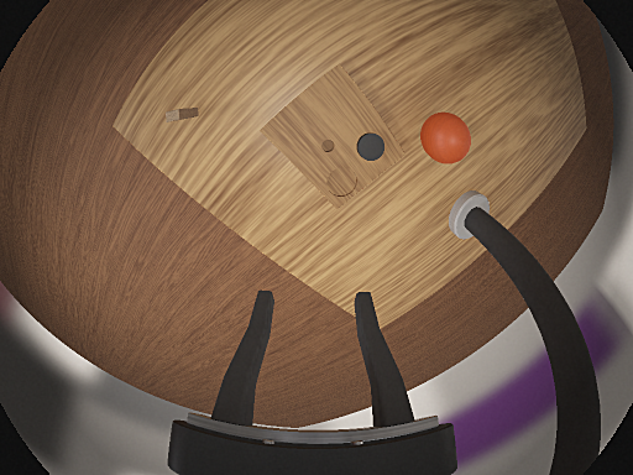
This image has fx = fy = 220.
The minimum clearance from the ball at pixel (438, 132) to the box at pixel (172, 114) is 26cm.
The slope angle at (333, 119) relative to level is 0 deg.
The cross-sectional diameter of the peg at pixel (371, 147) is 3cm.
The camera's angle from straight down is 34 deg.
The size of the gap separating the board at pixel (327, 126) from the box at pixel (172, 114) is 8cm.
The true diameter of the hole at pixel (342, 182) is 4cm.
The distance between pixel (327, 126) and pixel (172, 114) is 16cm.
